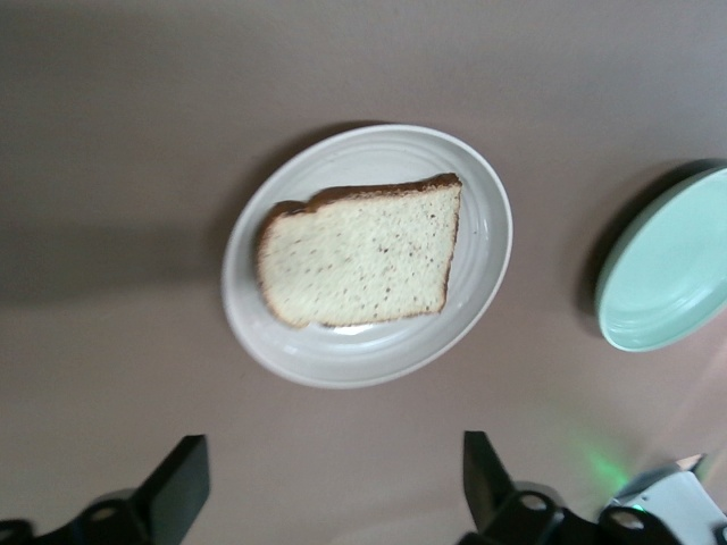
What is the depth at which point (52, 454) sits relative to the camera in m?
0.318

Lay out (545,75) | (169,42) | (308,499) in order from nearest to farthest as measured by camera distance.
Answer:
(169,42)
(545,75)
(308,499)

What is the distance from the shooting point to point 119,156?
233mm

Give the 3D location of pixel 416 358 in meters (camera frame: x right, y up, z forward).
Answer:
(0.040, -0.065, 0.357)

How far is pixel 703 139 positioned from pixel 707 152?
16 mm

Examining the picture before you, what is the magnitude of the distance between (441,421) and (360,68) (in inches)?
13.60

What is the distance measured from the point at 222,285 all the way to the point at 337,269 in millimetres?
78

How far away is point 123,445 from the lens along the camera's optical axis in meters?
0.335

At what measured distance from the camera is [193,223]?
0.866 feet

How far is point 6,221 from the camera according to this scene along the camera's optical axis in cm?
23.1

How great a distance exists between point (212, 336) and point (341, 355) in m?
0.096

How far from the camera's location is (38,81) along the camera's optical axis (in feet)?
0.674

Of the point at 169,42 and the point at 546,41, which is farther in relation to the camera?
the point at 546,41

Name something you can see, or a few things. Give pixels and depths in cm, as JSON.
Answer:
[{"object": "plate", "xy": [485, 226], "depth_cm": 31.7}, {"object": "bread", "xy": [360, 254], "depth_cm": 29.5}]

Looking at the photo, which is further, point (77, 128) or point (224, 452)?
point (224, 452)

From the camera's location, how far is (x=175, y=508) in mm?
124

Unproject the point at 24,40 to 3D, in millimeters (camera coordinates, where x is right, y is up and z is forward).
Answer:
(-154, 106, 197)

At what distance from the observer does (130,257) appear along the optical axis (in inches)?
10.32
